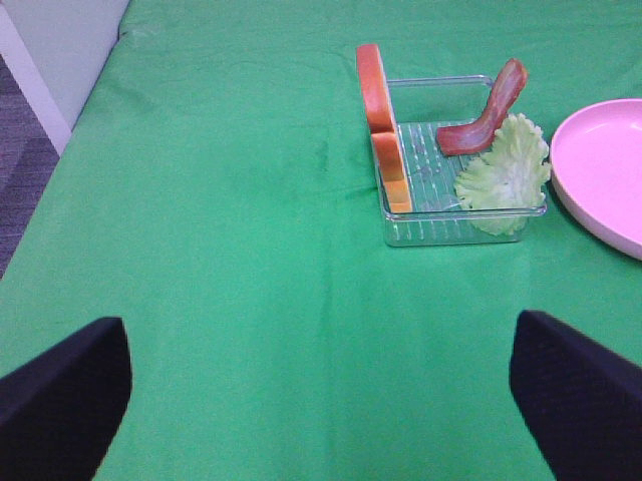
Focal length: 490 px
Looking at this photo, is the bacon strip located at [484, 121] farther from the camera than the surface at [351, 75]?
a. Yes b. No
b
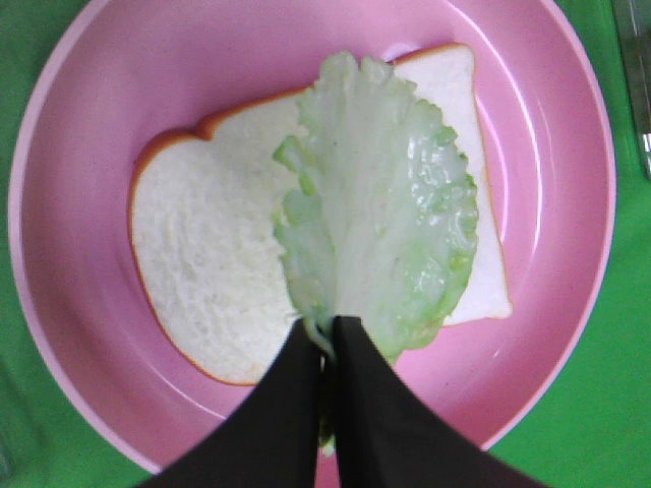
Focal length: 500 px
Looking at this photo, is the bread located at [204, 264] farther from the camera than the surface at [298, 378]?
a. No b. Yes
b
